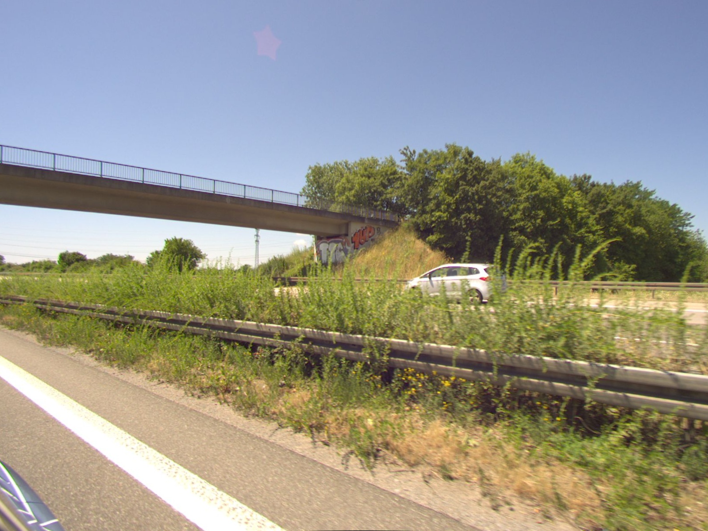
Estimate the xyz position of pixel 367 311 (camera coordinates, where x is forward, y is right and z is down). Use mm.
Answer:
(4929, 151, 503)

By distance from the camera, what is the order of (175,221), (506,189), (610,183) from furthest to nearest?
(610,183) → (506,189) → (175,221)

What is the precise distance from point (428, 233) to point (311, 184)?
75.8 feet

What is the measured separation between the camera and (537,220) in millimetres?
40790

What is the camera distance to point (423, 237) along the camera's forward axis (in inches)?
1661

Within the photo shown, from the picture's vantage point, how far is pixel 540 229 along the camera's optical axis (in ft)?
134

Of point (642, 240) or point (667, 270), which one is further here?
point (667, 270)

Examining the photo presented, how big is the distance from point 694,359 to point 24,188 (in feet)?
107

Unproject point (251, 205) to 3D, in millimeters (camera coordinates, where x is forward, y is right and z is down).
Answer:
(33843, -7826, -4424)

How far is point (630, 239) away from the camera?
57.8 metres

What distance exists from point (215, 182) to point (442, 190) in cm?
1902

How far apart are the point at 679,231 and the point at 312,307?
268 feet

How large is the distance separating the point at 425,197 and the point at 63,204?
2777cm

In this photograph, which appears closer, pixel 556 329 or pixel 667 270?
pixel 556 329

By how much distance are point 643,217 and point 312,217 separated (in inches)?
2018

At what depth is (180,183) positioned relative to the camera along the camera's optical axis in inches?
1211

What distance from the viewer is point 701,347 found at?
3195 millimetres

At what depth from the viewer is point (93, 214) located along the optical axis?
100 feet

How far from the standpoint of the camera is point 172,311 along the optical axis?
7.70 metres

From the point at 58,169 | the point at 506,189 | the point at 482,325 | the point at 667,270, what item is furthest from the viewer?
the point at 667,270

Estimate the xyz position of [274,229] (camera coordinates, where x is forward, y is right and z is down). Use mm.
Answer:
(38019, -6850, -3000)

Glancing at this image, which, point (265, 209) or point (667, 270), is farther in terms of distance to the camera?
point (667, 270)

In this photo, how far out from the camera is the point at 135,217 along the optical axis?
31.9m
